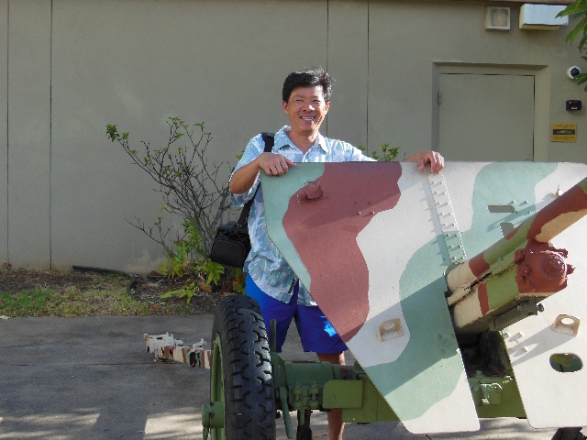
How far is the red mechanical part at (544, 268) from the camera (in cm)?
272.0
